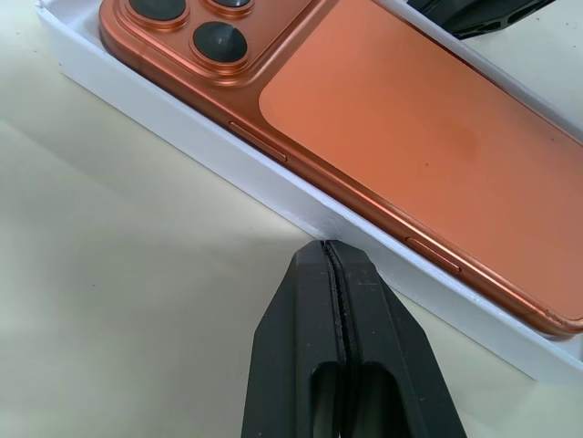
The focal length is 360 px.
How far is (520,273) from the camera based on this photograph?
3.46 inches

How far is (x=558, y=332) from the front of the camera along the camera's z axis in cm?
8.7

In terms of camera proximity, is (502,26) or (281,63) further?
(502,26)

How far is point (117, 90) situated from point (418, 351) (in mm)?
90

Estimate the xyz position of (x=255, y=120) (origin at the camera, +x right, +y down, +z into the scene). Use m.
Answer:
(-0.008, -0.023, 0.083)

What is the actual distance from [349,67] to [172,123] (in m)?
0.050

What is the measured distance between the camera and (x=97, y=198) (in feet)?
0.299

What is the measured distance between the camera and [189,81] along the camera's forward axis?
0.083m

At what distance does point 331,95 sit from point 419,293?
5.8cm

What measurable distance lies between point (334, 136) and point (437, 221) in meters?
0.032

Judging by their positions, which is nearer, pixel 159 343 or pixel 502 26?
pixel 159 343

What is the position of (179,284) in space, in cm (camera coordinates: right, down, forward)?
(-2.8, 1.6, 8.9)

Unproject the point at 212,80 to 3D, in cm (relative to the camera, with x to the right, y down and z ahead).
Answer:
(-1.9, -3.3, 8.4)

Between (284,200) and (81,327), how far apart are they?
0.056 meters

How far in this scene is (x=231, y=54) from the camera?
85 mm

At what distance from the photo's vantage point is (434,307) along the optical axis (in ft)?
0.331

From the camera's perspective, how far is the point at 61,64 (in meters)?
0.093

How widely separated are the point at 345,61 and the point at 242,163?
0.136 ft

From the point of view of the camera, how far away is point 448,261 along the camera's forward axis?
87mm

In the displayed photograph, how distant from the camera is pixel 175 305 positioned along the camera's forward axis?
0.087 meters
